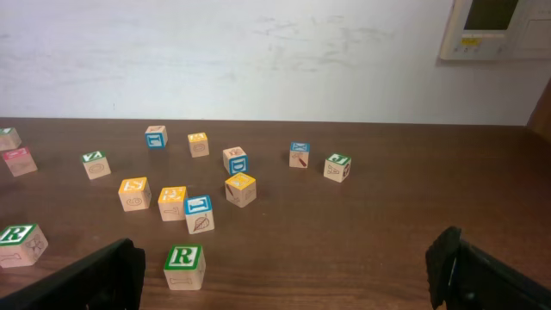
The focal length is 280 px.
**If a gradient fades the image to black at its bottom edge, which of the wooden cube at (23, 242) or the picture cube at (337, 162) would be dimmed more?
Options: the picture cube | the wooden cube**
the wooden cube

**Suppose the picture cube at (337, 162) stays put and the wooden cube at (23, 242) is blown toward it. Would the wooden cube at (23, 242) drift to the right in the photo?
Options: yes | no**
yes

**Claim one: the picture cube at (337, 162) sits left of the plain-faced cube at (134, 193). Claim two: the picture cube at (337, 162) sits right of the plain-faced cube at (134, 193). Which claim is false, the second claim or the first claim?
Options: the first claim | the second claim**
the first claim

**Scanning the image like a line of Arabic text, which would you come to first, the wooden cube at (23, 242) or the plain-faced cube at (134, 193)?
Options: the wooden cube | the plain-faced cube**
the plain-faced cube

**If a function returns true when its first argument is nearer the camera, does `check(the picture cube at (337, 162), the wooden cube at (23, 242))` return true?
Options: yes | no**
no

